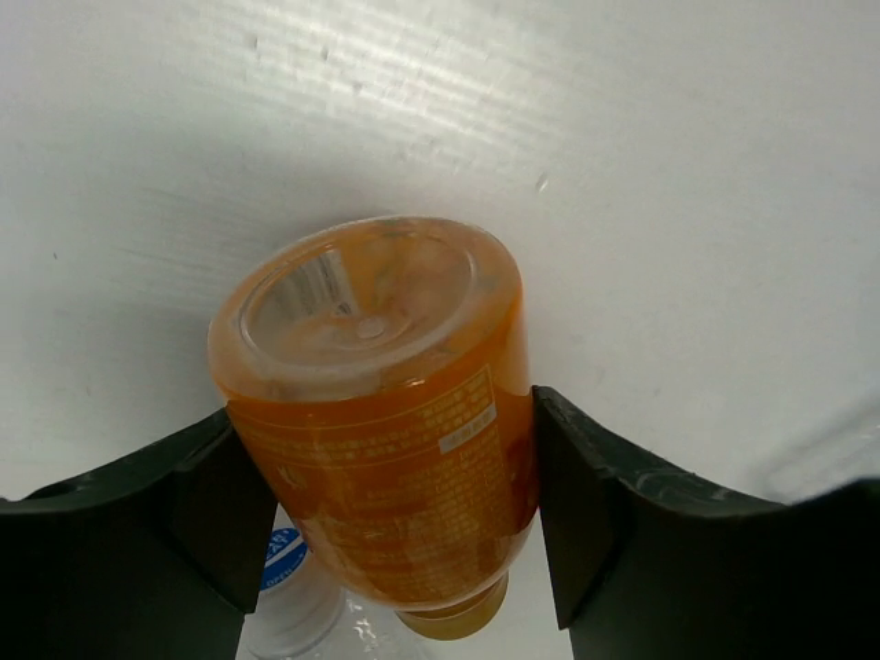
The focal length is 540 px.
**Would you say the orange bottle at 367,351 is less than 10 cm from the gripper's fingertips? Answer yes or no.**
Yes.

